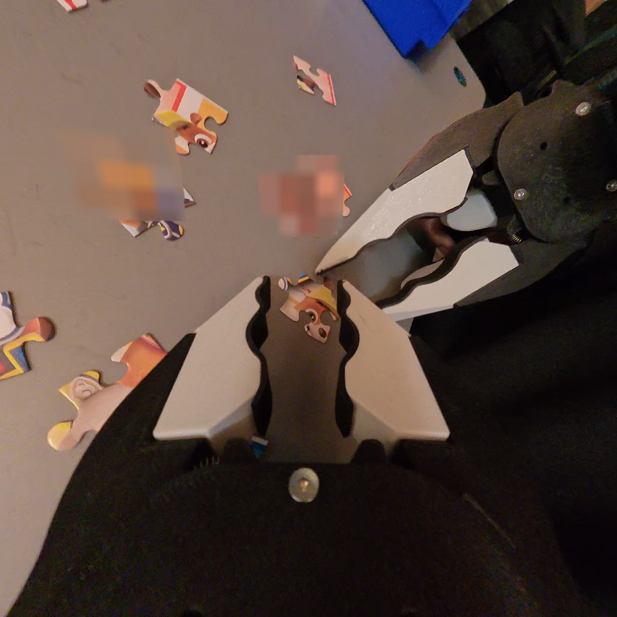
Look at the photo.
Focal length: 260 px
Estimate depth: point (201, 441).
6.2 cm
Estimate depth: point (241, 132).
17.7 cm
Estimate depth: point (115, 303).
11.9 cm
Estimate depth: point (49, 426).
10.0 cm
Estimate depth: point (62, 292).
11.1 cm
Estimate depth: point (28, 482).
9.4 cm
